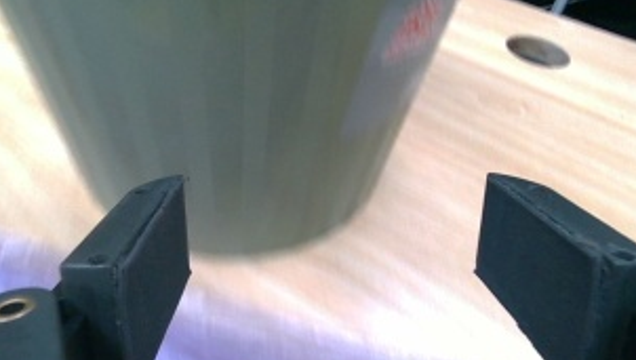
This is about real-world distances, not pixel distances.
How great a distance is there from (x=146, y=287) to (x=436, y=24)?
0.126 metres

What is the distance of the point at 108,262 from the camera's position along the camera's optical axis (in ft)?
0.214

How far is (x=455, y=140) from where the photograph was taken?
28.1 centimetres

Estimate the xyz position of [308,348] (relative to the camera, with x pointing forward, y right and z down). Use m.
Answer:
(0.178, -0.004, 0.065)

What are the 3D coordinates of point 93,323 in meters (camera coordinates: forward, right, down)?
(0.066, -0.033, 0.021)

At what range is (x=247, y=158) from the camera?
0.157 m

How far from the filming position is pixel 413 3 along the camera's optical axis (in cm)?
13.4

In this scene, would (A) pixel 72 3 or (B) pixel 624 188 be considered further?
(B) pixel 624 188

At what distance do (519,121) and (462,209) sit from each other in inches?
3.89

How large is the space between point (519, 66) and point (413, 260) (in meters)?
0.215

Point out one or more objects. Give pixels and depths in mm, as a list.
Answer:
- bin (236, 74): 131 mm

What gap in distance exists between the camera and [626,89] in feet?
1.138

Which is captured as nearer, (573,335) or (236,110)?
(573,335)

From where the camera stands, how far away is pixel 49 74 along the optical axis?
0.145 metres

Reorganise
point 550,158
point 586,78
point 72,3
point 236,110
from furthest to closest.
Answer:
point 586,78, point 550,158, point 236,110, point 72,3

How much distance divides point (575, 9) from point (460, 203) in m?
2.012

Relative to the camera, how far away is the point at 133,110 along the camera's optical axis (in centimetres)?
14.1

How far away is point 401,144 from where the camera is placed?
10.68 inches
